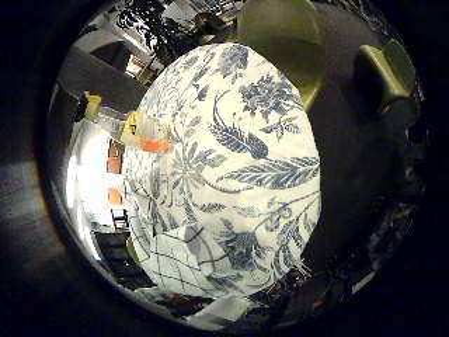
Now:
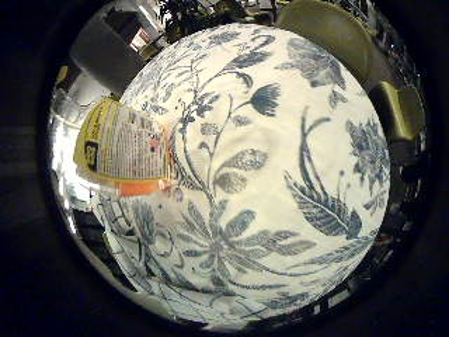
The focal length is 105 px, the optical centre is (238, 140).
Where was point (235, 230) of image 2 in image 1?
[190, 155]
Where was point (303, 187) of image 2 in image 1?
[214, 125]
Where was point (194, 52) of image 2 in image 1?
[176, 77]
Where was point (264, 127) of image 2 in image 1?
[201, 106]
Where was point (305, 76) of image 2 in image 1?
[222, 73]
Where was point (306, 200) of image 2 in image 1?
[216, 131]
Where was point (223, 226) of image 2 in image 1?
[187, 155]
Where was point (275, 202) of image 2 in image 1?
[204, 135]
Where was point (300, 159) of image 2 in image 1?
[213, 113]
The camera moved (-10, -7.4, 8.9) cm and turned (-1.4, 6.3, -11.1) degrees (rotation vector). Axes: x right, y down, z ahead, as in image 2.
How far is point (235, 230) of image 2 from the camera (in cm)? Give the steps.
Same point in image 1: (190, 155)
Lens distortion: too large to triangulate
Estimated depth ≈ 7.3 cm
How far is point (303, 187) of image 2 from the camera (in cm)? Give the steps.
Same point in image 1: (214, 125)
Lens distortion: too large to triangulate
Estimated depth ≈ 7.0 cm
